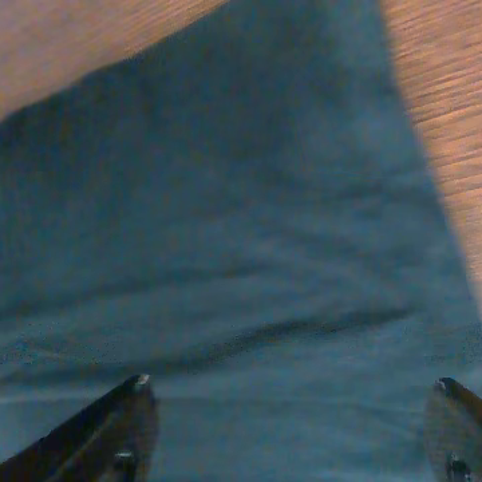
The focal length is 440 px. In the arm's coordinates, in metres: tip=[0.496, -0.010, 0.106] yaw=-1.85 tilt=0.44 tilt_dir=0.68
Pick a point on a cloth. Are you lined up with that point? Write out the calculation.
Cloth: pixel (182, 232)
Going straight down, the gripper lands at: (381, 275)
Error right in the image ≈ -0.107 m
Error up in the image ≈ 0.013 m
Image right, in the arm's axes = (cos(yaw), sin(yaw)) = (cos(-1.85), sin(-1.85)) = (-0.276, -0.961)
Image up, in the arm's axes = (-sin(yaw), cos(yaw)) = (0.961, -0.276)
Move = error right × image right + error up × image up = -0.107 × (-0.276, -0.961) + 0.013 × (0.961, -0.276) = (0.042, 0.099) m
Target = tip + move = (0.496, -0.010) + (0.042, 0.099) = (0.538, 0.089) m
Distance to move = √(0.042² + 0.099²) = 0.108 m
Lined up (within 0.02 m)? 0.108 ≥ 0.02, so no
